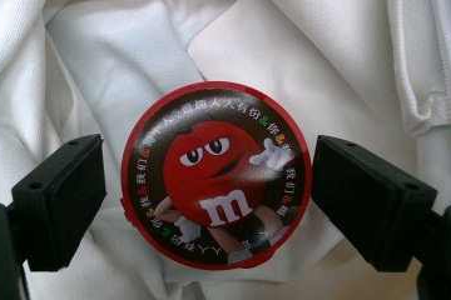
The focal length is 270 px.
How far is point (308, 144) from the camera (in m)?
0.150
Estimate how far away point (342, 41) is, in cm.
13.0
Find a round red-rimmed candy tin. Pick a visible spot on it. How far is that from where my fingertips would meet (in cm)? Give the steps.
Where the fingertips would meet: at (213, 165), depth ~ 11.2 cm
Round red-rimmed candy tin: at (216, 174), depth ~ 7.7 cm
Forward = object depth - fingertip depth = 7.7 - 11.2 = -3.5 cm
Right of the fingertips ~ -0.3 cm
Down from the fingertips ~ 0.0 cm
Distance = sqrt(forward**2 + right**2 + down**2) = sqrt((-3.5)**2 + (-0.3)**2 + 0.0**2) = 3.5 cm
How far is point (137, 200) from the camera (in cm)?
7.8
